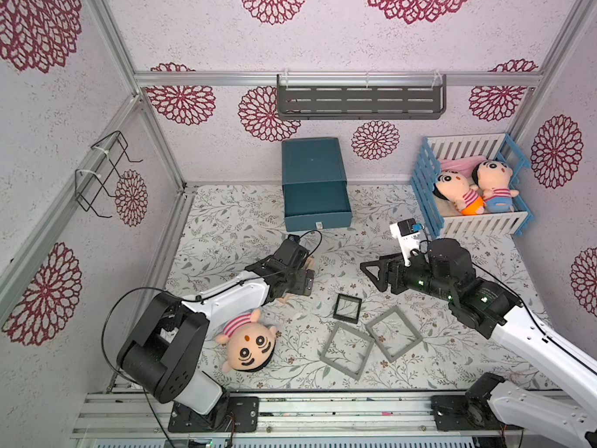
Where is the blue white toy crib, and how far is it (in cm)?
(463, 184), 103.8 cm
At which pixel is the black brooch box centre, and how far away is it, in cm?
(347, 308), 93.0 cm
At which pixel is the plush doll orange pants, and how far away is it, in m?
(452, 186), 1.049 m
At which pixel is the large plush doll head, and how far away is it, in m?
(250, 348), 0.767 m
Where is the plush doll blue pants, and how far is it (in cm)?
(493, 176), 104.5 cm
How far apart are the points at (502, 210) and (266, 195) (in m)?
0.803
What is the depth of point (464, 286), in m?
0.564
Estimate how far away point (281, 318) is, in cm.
90.9
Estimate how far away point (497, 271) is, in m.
1.002
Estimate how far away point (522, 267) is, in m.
1.014
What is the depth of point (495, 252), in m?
1.045
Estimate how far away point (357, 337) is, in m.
0.873
